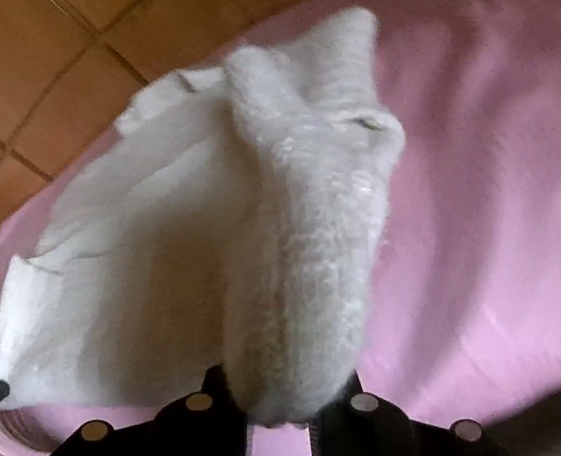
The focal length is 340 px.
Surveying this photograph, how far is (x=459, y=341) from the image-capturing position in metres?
0.136

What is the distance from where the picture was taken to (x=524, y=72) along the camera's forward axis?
181 mm

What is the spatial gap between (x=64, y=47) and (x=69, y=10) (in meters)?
0.078

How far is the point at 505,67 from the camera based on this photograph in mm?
190

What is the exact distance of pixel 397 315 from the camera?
15.9cm

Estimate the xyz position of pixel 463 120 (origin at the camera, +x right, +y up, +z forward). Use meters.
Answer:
(0.115, 0.070, 0.187)

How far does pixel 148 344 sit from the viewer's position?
207 mm

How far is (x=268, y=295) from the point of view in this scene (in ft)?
0.328

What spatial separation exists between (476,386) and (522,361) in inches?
0.98

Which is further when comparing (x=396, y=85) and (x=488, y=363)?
(x=396, y=85)

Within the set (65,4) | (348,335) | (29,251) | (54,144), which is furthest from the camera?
(54,144)

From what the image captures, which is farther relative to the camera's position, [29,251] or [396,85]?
[29,251]

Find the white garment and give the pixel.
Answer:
(221, 238)

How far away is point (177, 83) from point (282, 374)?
0.399 metres

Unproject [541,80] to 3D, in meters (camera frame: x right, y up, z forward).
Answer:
(0.182, 0.107, 0.171)

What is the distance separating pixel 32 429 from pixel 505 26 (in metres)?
0.578

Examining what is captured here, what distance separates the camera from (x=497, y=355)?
12.3 cm

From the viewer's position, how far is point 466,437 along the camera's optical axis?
0.062m

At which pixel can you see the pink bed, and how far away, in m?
(527, 193), 0.147 m
